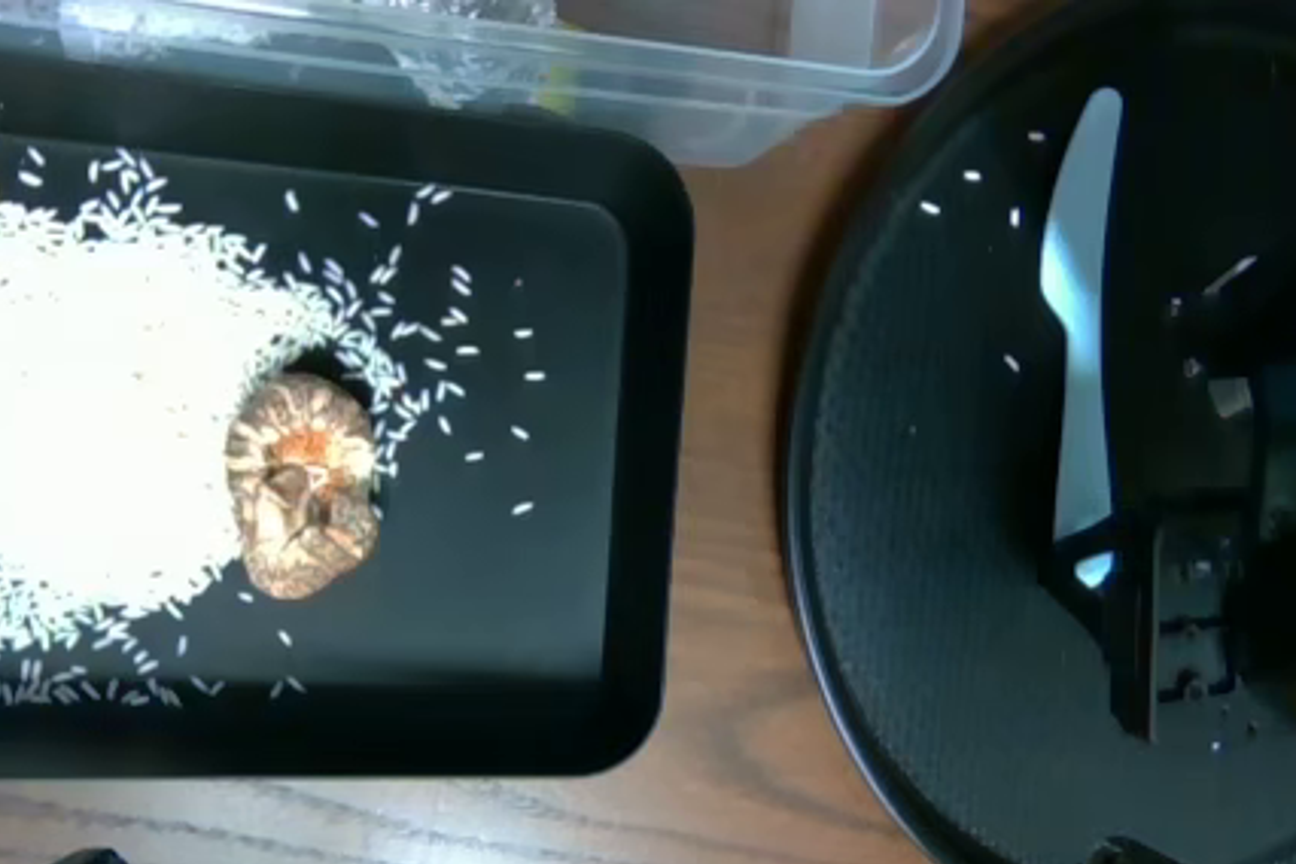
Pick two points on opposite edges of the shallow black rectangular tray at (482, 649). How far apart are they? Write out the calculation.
Actual size ≈ 19.4 cm
Edges: (158, 77), (158, 774)
Apparent size = 774 − 77 = 697 px
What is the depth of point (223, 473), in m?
0.298
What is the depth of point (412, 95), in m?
0.268
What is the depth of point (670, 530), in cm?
31.1
